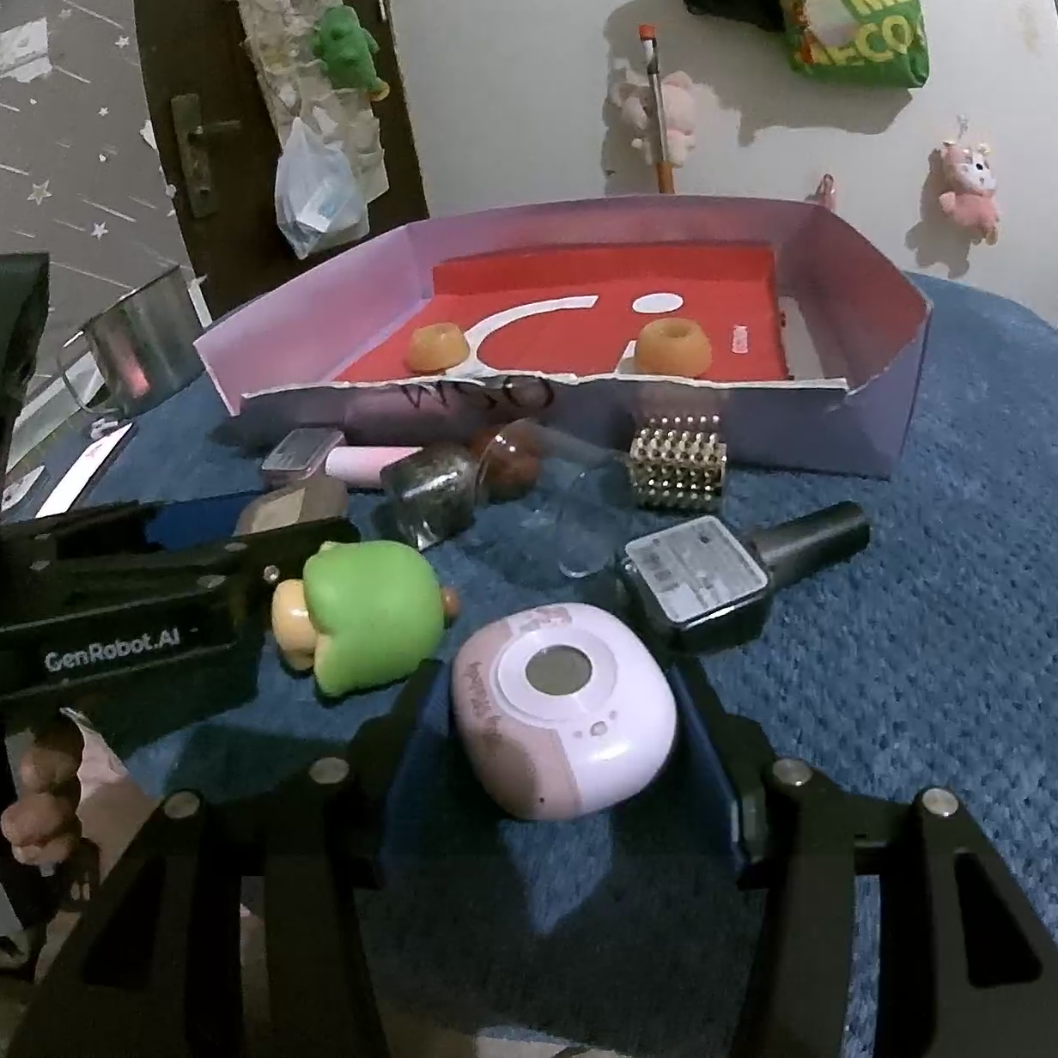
Set the gripper width for the pink case: how wide is it (centimeters)? Leave out the unit.

4.4

ok so the blue counter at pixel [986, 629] and the pink case, which one is further away from the camera in this shot

blue counter

